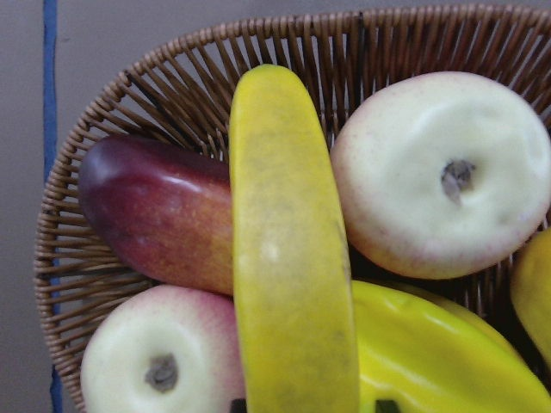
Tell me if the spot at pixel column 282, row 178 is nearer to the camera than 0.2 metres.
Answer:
yes
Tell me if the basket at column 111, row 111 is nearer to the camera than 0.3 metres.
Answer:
yes
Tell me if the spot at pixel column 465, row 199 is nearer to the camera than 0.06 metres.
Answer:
no
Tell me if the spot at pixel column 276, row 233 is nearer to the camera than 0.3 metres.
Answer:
yes
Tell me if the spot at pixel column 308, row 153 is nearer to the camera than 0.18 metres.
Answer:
yes
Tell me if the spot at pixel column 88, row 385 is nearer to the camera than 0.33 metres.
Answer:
yes
